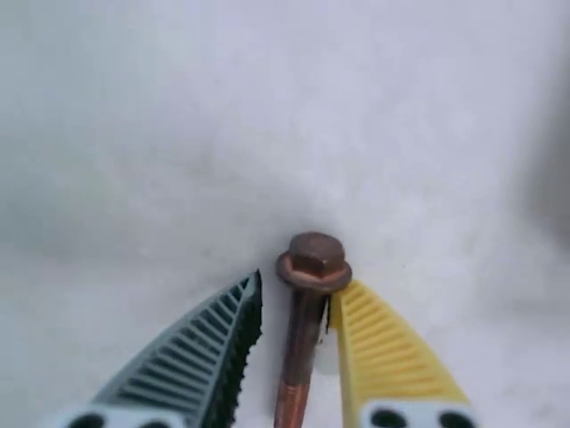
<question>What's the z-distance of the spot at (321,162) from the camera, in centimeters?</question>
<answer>11.8 centimeters</answer>
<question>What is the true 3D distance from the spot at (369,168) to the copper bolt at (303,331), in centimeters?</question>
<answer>5.2 centimeters</answer>
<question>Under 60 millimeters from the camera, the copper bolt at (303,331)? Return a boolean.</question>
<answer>False</answer>
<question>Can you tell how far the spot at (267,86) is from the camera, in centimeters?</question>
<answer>11.2 centimeters</answer>
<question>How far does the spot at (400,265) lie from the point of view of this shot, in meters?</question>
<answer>0.128 meters</answer>
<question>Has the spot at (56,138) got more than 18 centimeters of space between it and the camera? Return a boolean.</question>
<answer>False</answer>
